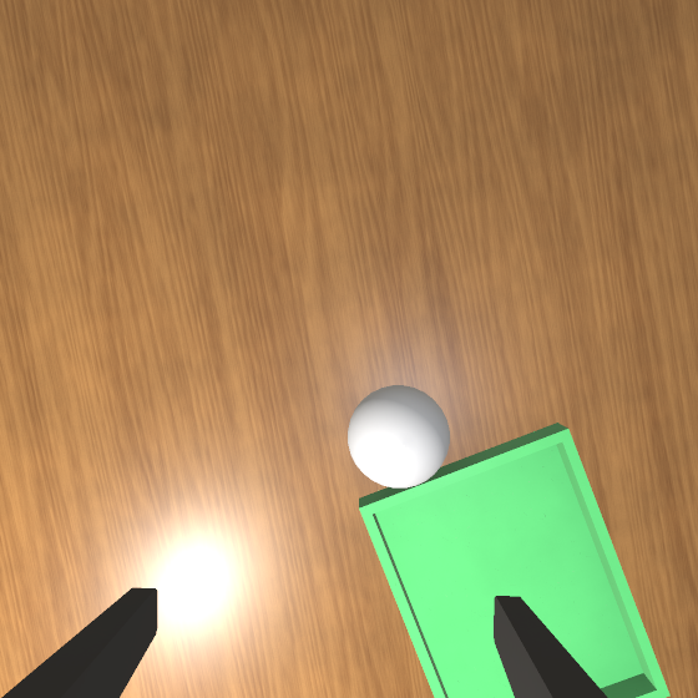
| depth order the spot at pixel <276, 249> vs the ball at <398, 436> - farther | the spot at pixel <276, 249> |
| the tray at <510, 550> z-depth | 0.42 m |
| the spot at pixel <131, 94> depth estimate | 0.41 m |
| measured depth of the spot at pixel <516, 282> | 0.41 m |
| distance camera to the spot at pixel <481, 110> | 0.41 m |
